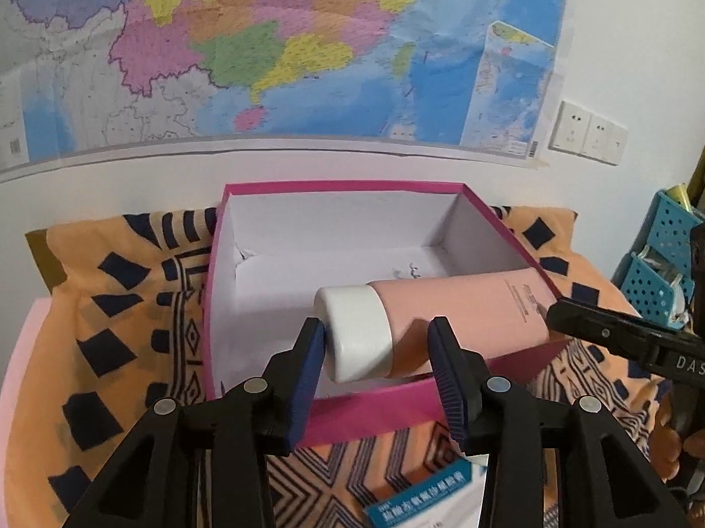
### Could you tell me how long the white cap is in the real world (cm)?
3.8

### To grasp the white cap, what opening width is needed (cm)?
2.4

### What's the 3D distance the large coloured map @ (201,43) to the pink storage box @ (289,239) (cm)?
25.3

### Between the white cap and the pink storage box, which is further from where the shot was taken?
pink storage box

